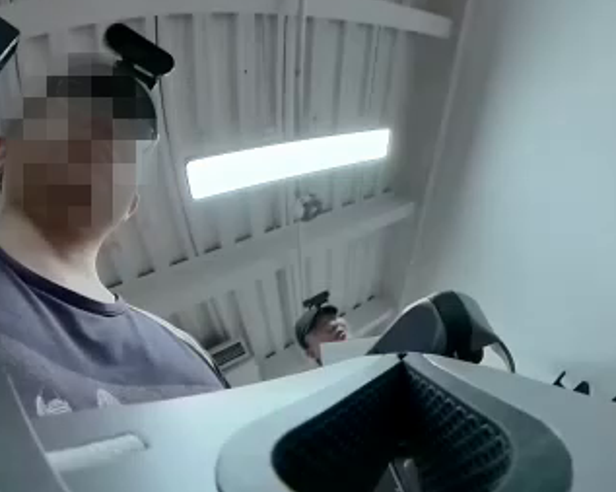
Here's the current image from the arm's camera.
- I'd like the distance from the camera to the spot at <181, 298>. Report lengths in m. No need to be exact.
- ~2.02 m.
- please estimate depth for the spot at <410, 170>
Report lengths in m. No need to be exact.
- ~2.63 m.
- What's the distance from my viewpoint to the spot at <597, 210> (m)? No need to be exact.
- ~1.31 m.
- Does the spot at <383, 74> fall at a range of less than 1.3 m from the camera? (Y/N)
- N.
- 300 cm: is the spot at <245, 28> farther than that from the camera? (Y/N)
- N.
